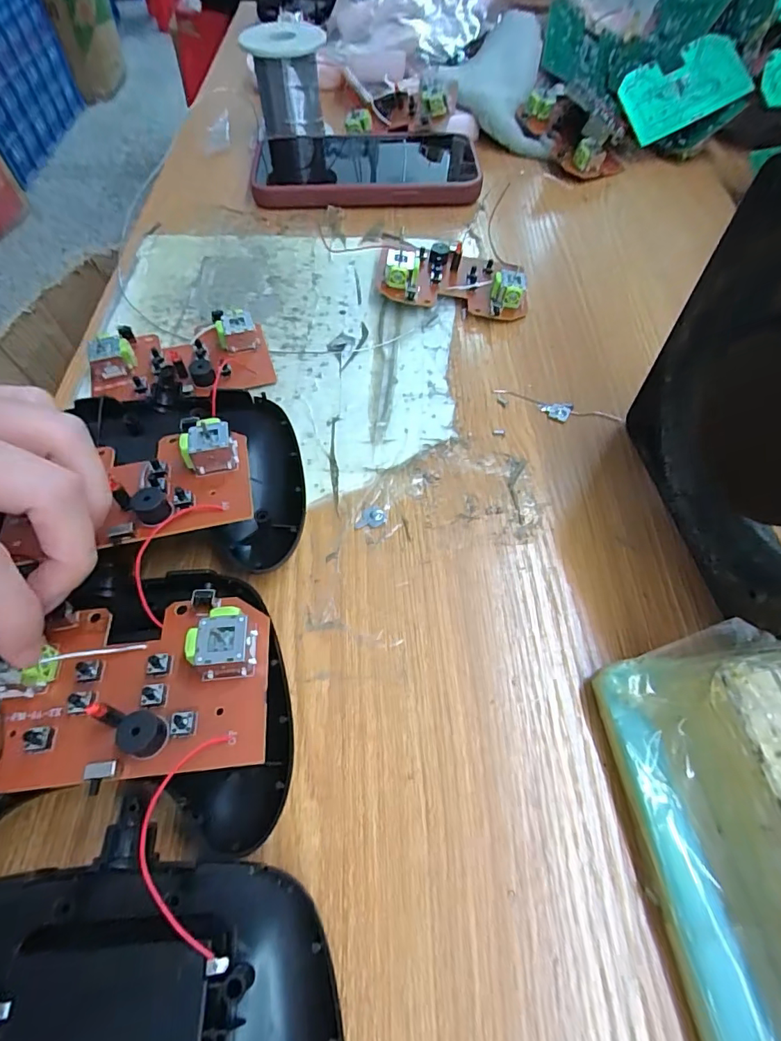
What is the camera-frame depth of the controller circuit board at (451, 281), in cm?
28.5
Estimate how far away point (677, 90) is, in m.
0.37
